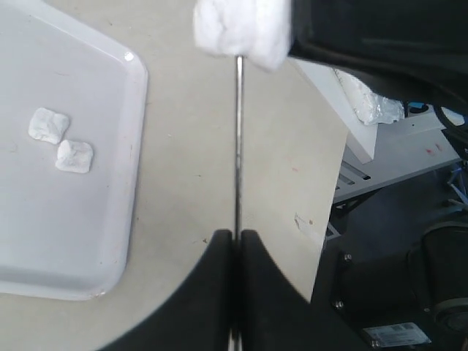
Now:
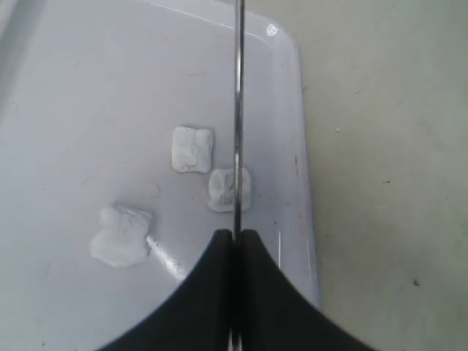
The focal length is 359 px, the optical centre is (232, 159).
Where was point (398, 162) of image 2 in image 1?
[209, 164]
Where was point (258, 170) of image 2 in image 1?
[100, 149]
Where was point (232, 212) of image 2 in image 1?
[72, 172]
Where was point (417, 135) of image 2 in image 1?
[227, 150]
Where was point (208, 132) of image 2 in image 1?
[64, 117]
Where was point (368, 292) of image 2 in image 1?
[168, 241]
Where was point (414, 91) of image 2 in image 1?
[231, 122]
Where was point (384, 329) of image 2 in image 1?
[175, 265]
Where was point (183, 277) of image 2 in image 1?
[25, 209]
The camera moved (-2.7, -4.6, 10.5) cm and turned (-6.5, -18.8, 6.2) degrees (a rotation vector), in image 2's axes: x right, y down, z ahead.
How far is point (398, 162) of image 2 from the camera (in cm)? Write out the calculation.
Same point in image 1: (209, 164)
Lens distortion: small
With the camera's turn undone = (209, 164) rotated by (6.5, 18.8, -6.2) degrees = (328, 118)
Disparity in x = 328 − 398 = -70 px
Pixels from centre = 328 − 232 = 96 px
Depth = (focal length × move right − pixels from centre × move ahead) ÷ disparity = (359 × (-2.7) − 96 × 10.5) ÷ (-70) = (-969.3 − 1008) ÷ (-70) = -1977.3 ÷ (-70) = 28.2 cm
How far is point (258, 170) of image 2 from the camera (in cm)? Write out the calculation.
Same point in image 1: (100, 149)
Lens distortion: small
With the camera's turn undone = (100, 149) rotated by (6.5, 18.8, -6.2) degrees = (220, 117)
Disparity in y = 117 − 170 = -53 px
Pixels from centre = 117 − 159 = -42 px
Depth = (focal length × move down − pixels from centre × move ahead) ÷ disparity = (359 × (-4.6) − (-42) × 10.5) ÷ (-53) = (-1651.4 − (-441)) ÷ (-53) = -1210.4 ÷ (-53) = 22.8 cm
